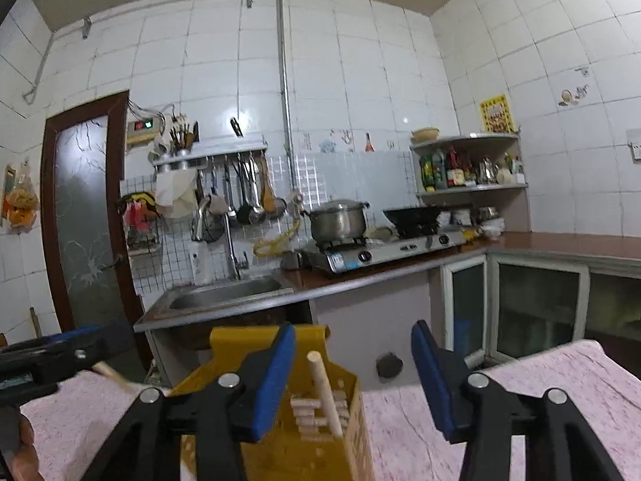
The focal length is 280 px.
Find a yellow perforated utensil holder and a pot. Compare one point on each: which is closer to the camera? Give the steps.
Yellow perforated utensil holder: at (306, 479), depth ≈ 13.4 cm
Pot: at (339, 219), depth ≈ 115.7 cm
Compare the depths: 13.4 < 115.7
Closer to the camera: yellow perforated utensil holder
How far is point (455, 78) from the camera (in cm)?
181.7
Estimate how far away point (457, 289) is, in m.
1.225
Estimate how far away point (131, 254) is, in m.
0.964
